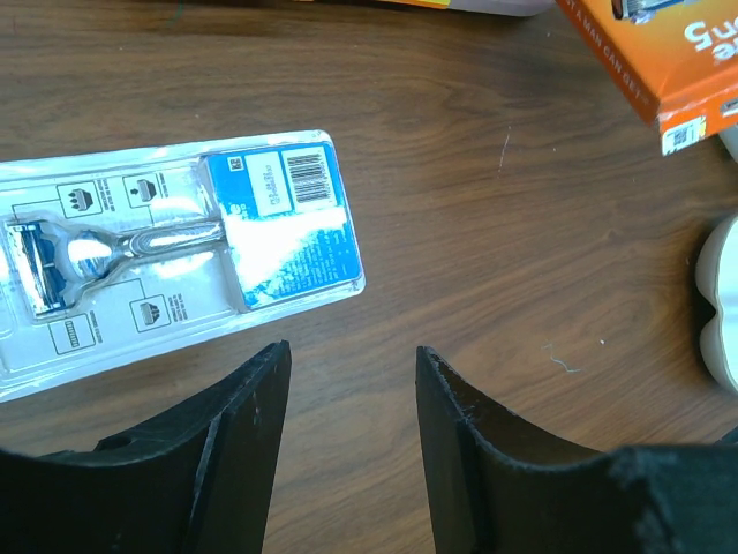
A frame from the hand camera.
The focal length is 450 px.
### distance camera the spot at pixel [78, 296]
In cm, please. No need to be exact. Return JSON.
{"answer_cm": 20}

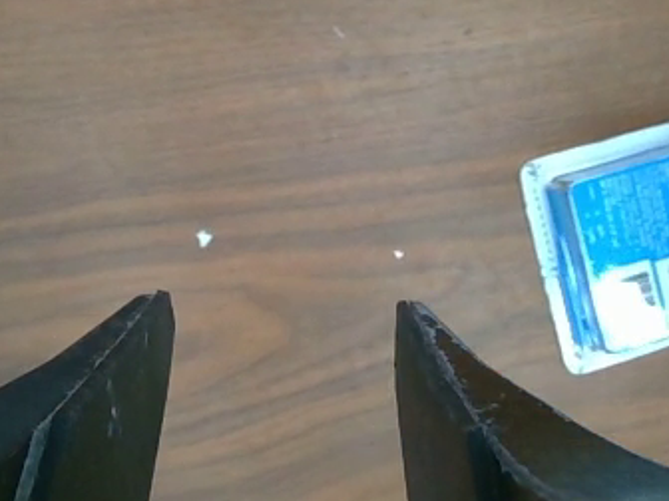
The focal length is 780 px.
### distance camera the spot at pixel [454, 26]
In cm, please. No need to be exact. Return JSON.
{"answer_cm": 35}

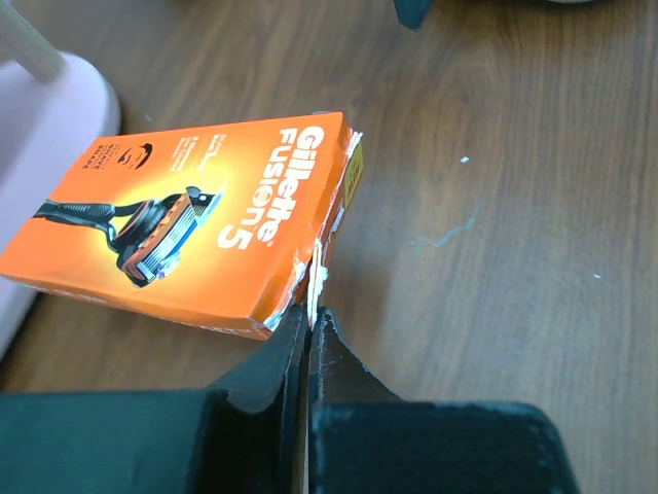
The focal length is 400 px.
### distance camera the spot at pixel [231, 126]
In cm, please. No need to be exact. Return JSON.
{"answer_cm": 20}

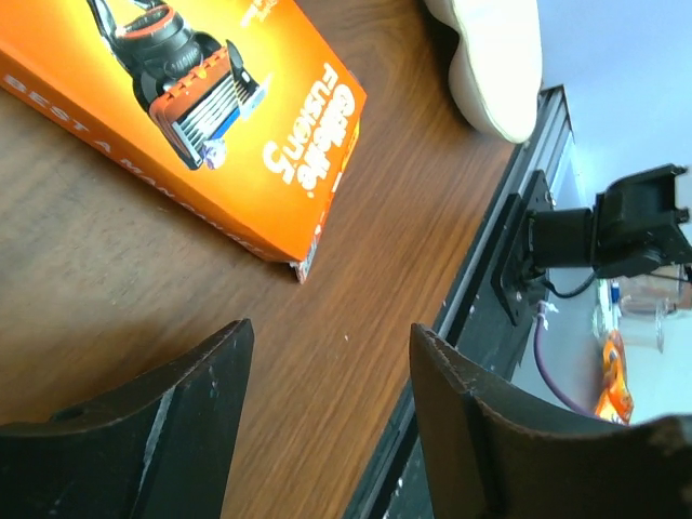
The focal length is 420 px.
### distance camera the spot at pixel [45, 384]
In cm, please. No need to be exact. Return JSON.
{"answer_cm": 13}

